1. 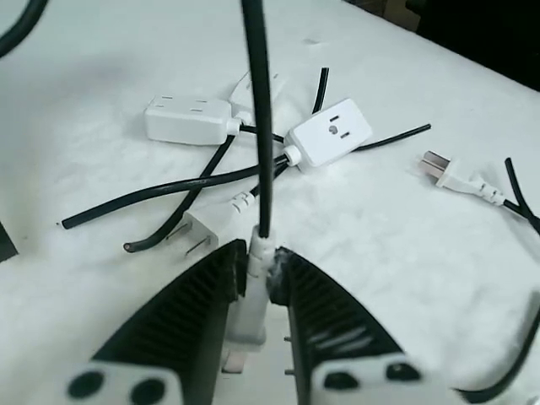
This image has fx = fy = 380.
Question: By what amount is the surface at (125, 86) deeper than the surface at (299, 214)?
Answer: Approx. 4.8 centimeters.

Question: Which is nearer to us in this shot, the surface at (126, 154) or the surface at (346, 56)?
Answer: The surface at (126, 154).

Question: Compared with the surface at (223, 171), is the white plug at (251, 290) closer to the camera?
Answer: Yes.

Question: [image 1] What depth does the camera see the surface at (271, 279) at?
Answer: Approx. 13.0 centimeters.

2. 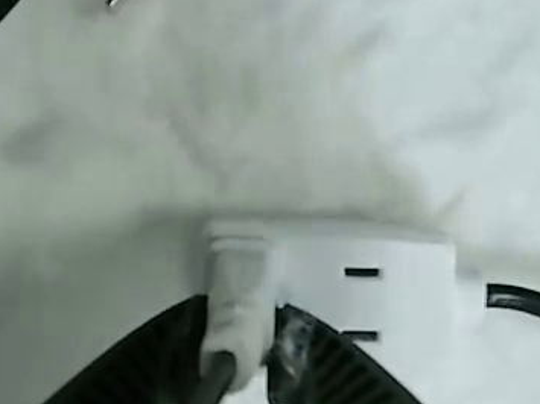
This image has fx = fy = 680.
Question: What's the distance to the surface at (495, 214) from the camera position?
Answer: Approx. 16.2 centimeters.

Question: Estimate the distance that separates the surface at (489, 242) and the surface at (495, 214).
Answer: Approx. 0.7 centimeters.

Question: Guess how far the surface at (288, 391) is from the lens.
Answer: Approx. 12.0 centimeters.

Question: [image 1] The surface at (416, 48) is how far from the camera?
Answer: Approx. 34.6 centimeters.

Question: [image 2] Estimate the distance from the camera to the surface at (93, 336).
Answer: Approx. 15.7 centimeters.

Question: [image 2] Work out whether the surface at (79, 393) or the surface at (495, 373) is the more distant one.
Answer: The surface at (495, 373).

